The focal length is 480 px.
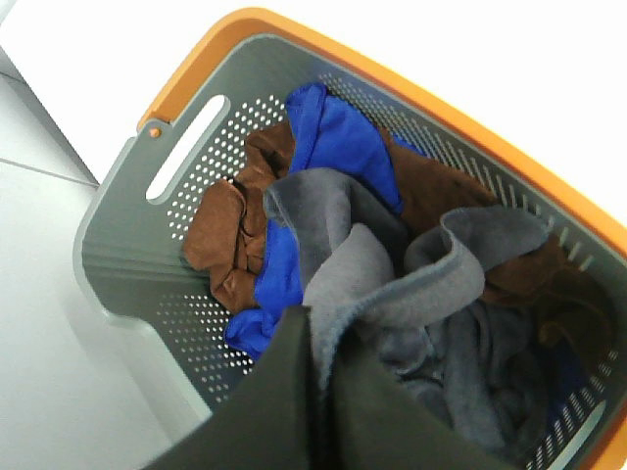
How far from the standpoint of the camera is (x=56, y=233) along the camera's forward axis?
536 mm

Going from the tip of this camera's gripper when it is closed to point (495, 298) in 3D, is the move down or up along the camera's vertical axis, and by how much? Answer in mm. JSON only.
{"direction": "down", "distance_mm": 30}

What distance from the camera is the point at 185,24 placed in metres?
0.653

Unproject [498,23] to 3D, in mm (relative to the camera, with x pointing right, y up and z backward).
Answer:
(182, 185, -477)

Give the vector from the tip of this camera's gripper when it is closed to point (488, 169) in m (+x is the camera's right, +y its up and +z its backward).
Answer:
(0.115, 0.060, -0.194)

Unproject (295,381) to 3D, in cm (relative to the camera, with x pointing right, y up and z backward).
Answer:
(-0.3, -2.9, -8.3)

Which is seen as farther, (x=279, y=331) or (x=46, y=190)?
(x=46, y=190)

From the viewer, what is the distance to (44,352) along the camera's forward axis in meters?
0.391

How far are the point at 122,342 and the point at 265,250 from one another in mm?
162

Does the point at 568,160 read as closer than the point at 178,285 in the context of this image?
Yes

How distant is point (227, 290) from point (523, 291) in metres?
0.271

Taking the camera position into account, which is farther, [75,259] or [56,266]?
[56,266]

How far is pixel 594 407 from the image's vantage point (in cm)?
29.0

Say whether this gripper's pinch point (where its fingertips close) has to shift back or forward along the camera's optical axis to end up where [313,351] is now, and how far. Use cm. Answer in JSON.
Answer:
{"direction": "back", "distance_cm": 2.1}

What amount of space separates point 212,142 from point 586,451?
361 mm

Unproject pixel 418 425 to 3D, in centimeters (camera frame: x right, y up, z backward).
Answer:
(1.5, -3.0, -7.0)

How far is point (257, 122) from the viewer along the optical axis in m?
0.465

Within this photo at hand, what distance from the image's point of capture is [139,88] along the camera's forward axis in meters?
0.668

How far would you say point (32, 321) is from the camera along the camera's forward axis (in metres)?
0.407

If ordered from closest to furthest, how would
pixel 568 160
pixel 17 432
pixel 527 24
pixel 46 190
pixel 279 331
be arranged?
1. pixel 279 331
2. pixel 17 432
3. pixel 568 160
4. pixel 527 24
5. pixel 46 190

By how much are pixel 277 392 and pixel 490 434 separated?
12.25 inches

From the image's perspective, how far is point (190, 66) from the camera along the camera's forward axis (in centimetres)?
39.4

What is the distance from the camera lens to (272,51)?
1.286 feet

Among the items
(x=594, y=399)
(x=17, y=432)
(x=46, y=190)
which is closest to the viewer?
(x=594, y=399)

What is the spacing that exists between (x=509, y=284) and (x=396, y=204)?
0.125m

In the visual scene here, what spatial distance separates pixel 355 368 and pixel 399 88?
0.790ft

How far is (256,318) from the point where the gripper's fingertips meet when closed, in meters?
0.344
